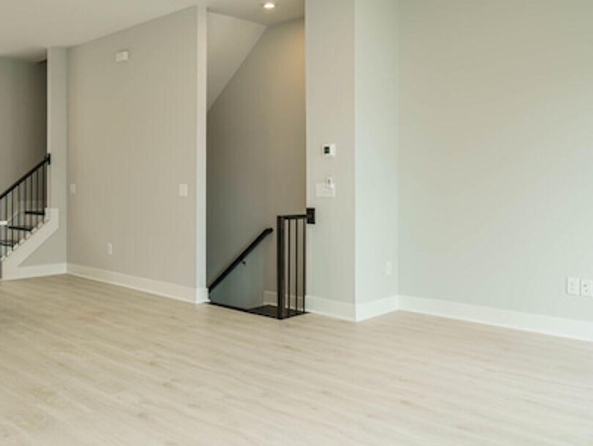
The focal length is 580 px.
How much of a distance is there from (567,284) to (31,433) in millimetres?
3921

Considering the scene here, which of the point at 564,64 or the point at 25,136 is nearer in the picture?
the point at 564,64

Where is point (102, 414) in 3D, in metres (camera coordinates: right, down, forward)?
(-1.02, 1.00, 3.03)

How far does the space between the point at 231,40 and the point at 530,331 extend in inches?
168

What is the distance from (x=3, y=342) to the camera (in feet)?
14.2

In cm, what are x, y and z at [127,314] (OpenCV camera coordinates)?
(-157, 84, 531)

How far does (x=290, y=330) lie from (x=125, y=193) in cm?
294

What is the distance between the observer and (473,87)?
5130 millimetres

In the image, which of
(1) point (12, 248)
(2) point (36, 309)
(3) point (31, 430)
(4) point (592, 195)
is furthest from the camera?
(1) point (12, 248)

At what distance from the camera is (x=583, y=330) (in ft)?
15.4

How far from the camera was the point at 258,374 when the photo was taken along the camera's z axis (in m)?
3.73

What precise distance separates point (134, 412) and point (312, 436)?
3.10 ft

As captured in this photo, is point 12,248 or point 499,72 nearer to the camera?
point 499,72

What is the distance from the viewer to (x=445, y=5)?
5.25 meters

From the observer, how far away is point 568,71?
4.64m

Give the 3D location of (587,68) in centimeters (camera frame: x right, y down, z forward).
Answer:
(218, -117, 455)

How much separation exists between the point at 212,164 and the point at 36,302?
283 cm

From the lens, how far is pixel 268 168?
6.82 m

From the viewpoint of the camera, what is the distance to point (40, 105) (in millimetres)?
8469

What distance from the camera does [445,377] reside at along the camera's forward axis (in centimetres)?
376

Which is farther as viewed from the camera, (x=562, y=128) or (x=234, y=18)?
(x=234, y=18)

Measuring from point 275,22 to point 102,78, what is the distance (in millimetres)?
2266

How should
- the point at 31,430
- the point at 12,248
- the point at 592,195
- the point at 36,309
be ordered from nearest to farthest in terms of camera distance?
1. the point at 31,430
2. the point at 592,195
3. the point at 36,309
4. the point at 12,248
